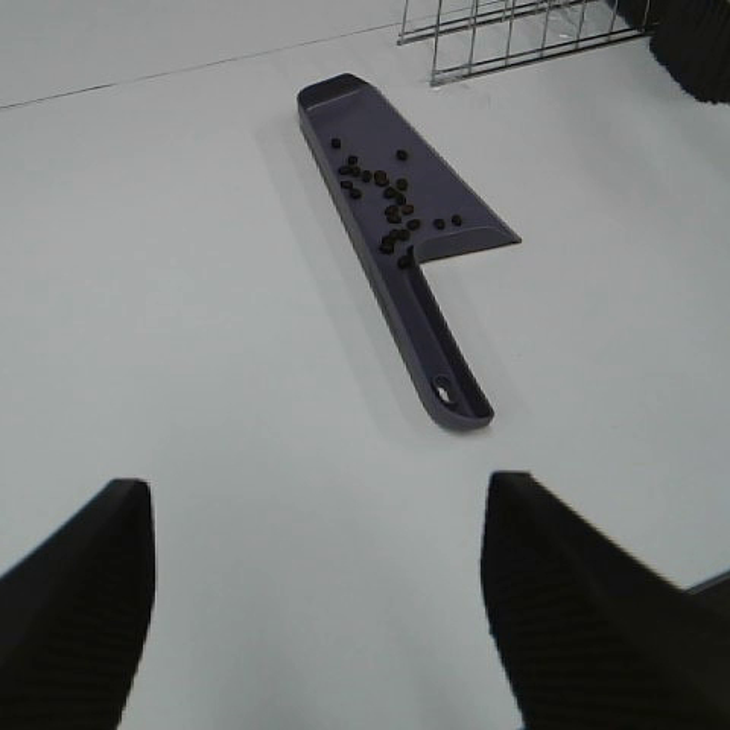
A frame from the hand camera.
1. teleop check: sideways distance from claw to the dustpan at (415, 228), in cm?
right: 7.7
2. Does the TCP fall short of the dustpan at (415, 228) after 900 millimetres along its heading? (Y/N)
N
